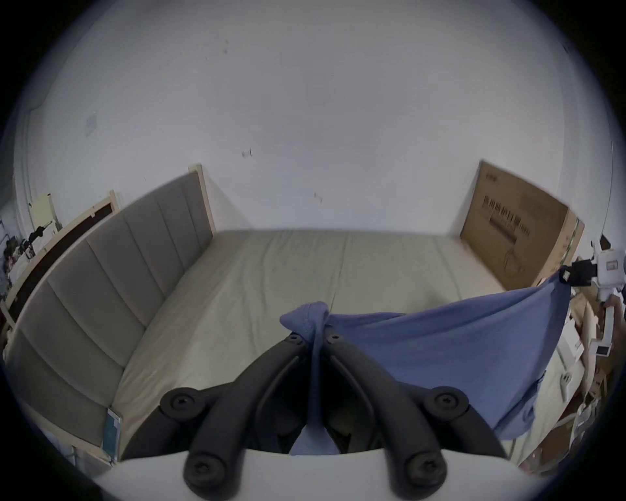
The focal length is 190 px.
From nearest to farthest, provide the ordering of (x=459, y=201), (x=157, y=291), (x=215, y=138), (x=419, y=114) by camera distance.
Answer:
1. (x=157, y=291)
2. (x=419, y=114)
3. (x=215, y=138)
4. (x=459, y=201)

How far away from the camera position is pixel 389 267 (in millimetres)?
696

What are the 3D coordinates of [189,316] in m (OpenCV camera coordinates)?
(-0.397, 0.209, 0.486)

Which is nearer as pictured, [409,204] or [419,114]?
[419,114]

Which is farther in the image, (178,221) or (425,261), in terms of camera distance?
(425,261)

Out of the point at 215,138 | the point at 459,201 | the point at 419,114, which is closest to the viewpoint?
the point at 419,114

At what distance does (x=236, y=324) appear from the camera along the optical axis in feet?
1.572

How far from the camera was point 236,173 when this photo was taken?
0.797 metres

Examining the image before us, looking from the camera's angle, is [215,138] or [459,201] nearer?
[215,138]

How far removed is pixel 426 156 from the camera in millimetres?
713

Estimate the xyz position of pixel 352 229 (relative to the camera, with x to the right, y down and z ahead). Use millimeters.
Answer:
(207, -116, 948)

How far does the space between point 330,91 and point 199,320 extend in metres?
0.981

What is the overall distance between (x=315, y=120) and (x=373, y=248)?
620 mm

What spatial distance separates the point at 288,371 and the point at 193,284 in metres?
0.703

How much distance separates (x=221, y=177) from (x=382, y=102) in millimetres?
827

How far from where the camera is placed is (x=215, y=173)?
791 millimetres

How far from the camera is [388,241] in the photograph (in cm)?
85.4

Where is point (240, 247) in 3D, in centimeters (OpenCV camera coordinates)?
(-33.3, -1.7, 80.9)

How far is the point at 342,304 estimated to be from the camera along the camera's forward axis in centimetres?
54.8

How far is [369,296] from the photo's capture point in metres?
0.573

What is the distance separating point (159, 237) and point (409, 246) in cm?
106.5

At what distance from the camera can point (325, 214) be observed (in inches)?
35.79

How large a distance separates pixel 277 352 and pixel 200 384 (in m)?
0.444
